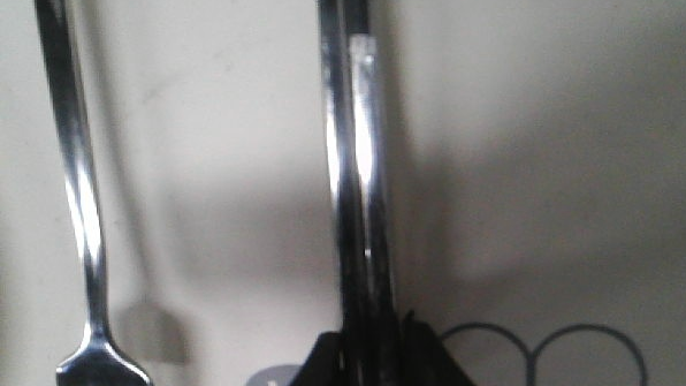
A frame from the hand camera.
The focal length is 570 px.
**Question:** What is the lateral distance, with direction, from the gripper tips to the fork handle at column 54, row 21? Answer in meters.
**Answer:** left 0.062 meters

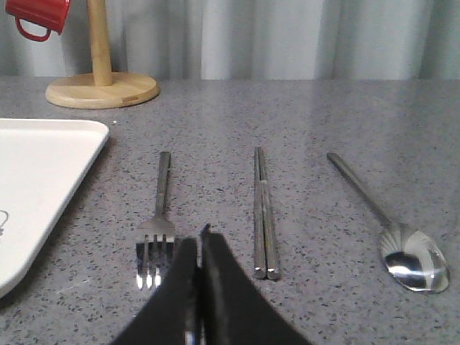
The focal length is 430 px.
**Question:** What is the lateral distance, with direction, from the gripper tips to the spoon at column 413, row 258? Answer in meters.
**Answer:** right 0.123 meters

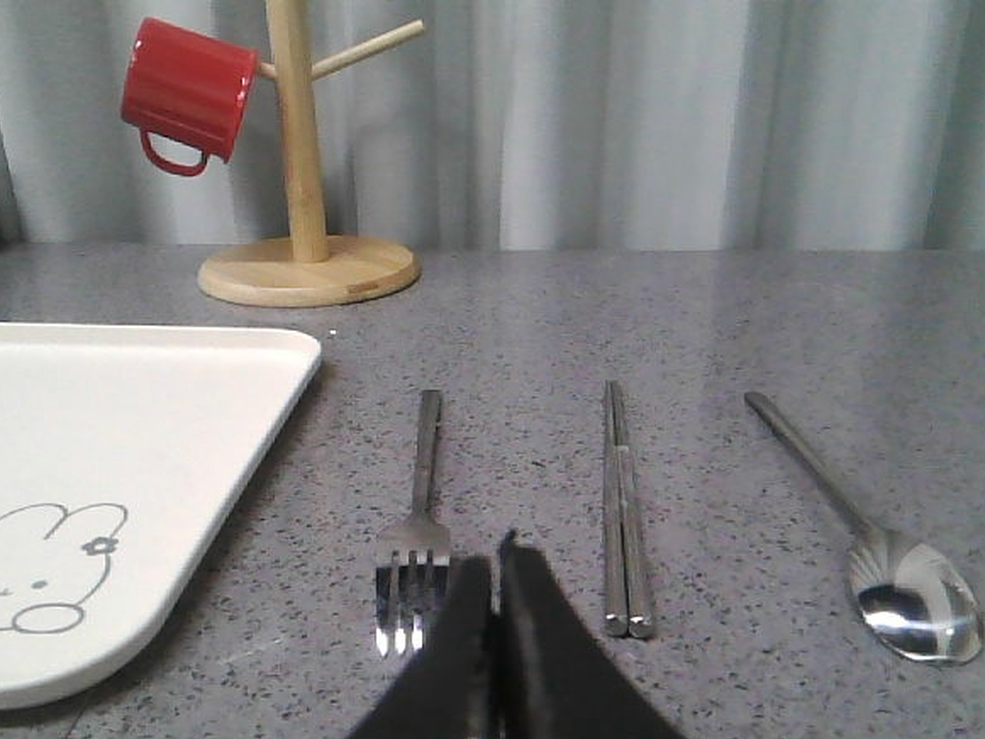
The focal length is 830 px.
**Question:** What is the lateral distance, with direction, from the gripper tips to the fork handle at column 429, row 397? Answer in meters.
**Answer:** left 0.032 meters

